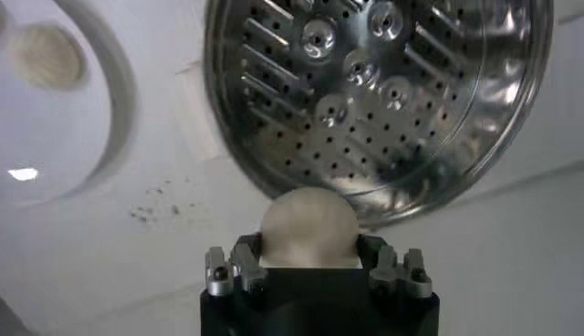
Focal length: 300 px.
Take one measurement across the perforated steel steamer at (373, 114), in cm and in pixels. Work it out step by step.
Real size ~ 28.5 cm
Edge pixels: (214, 114), (527, 114)
Size in the image = 527 - 214 = 313 px
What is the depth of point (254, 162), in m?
0.276
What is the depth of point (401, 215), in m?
0.298
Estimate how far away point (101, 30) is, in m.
0.404
